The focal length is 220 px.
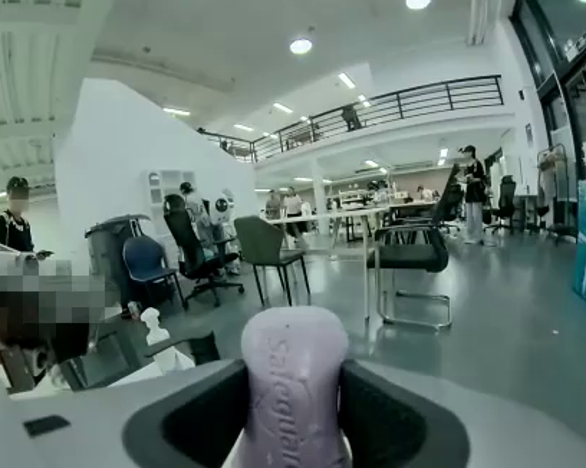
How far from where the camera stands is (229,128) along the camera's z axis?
7.90 metres

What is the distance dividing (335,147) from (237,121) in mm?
4185

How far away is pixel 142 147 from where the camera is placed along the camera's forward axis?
10.285 ft

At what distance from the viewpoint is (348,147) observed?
5.89m

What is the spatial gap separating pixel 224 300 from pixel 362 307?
1370mm

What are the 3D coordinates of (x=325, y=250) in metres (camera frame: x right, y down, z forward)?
(0.282, 0.142, 1.864)

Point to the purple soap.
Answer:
[296,404]

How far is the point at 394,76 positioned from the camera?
496.5 centimetres

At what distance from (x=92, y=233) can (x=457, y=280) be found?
385.8cm

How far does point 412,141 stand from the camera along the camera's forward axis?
5.25 m

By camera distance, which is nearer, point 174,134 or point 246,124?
point 174,134

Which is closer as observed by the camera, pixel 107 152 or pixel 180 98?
pixel 107 152

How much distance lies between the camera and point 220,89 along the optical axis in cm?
621.9

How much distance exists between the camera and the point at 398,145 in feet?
18.52

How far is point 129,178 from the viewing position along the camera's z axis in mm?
2891

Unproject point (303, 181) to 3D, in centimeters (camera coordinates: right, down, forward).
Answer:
(34.4, -169.4, 691.9)

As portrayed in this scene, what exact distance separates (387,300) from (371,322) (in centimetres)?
36.7
